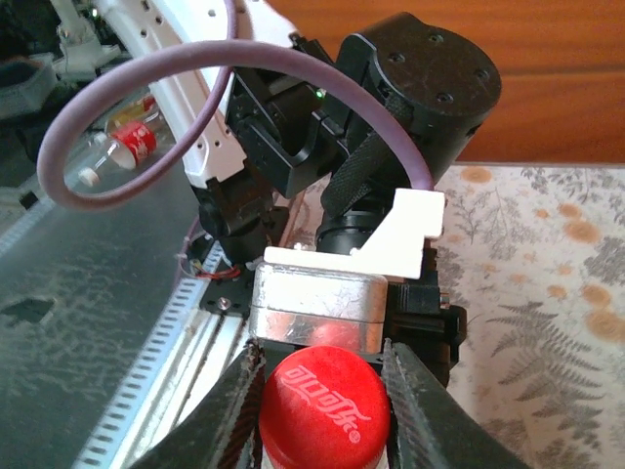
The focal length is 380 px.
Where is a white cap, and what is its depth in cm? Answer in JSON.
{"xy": [90, 178], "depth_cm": 66.9}
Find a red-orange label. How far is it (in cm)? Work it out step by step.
Location: (135, 136)
Opposite edges: (124, 125), (149, 154)
Size in the image = sqrt((149 - 124)^2 + (154 - 125)^2) = 38 px
True size: about 7.1 cm
Distance from the camera = focal length * true size / size in the image = 380 * 7.1 / 38 = 71.0 cm
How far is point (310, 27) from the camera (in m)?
0.580
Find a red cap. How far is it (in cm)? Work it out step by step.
Location: (324, 407)
Opposite edges: (261, 407), (389, 407)
Size in the image = 389 - 261 = 128 px
True size: about 2.8 cm
Distance from the camera = focal length * true size / size in the image = 380 * 2.8 / 128 = 8.3 cm
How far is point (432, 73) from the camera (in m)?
0.155
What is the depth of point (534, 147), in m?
0.653
